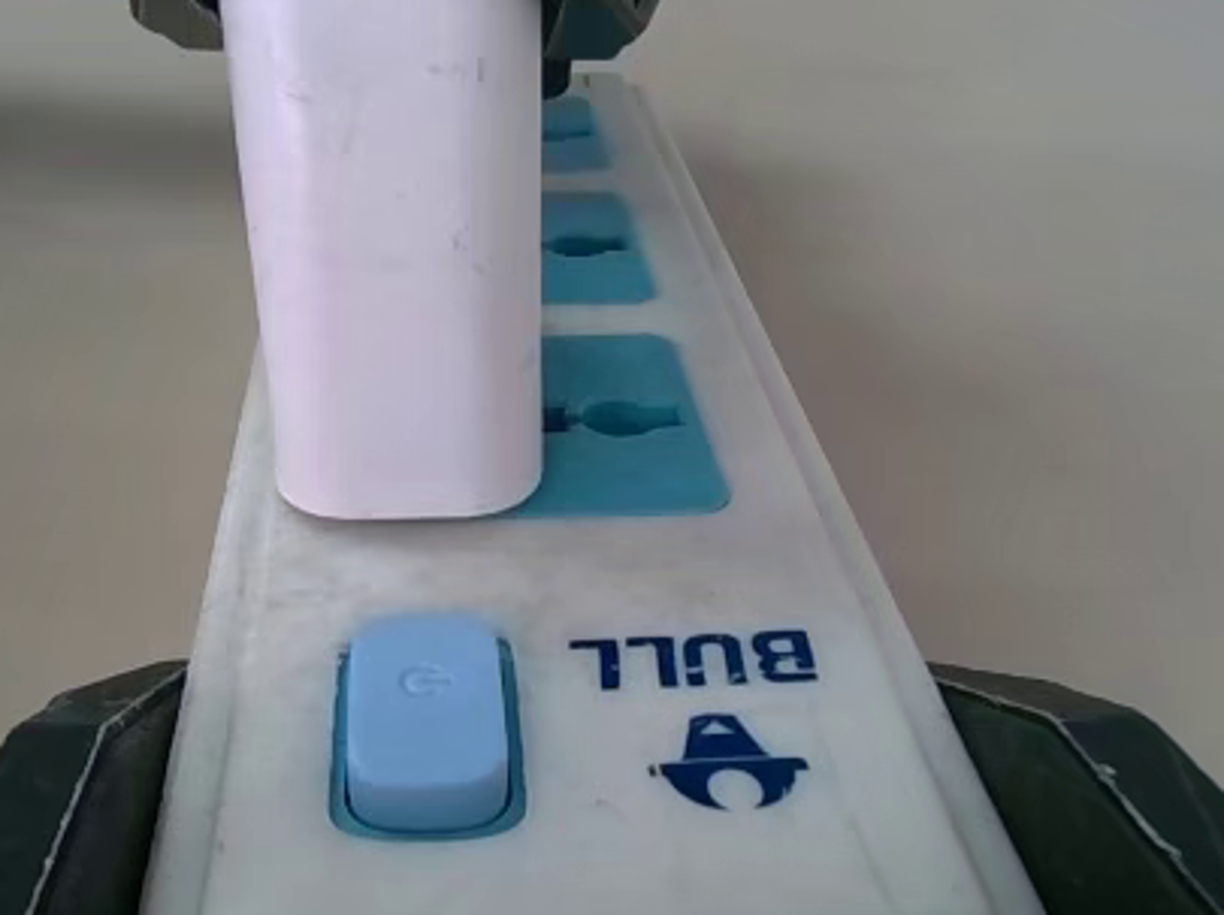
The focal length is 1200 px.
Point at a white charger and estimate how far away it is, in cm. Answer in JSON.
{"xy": [382, 200], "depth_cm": 8.7}
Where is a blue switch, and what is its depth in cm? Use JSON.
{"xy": [418, 723], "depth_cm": 7.9}
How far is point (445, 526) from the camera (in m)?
0.101
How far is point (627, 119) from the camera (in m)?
0.186
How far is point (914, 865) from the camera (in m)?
0.072
